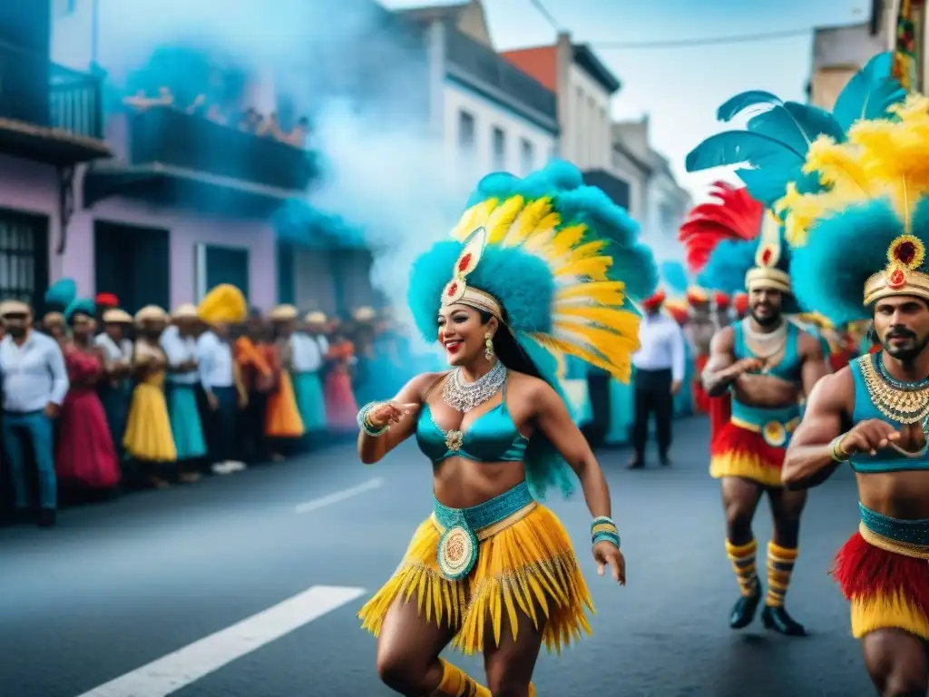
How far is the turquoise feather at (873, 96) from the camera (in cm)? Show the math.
Endpoints: (832, 115), (893, 56)
True size ≈ 32.6 cm
Apparent size = √((893 − 832)² + (115 − 56)²) = 85 px
Focal length ≈ 1270 px
Distance from the camera = focal length × true size / apparent size = 1270 × 32.6 / 85 = 487.1 cm
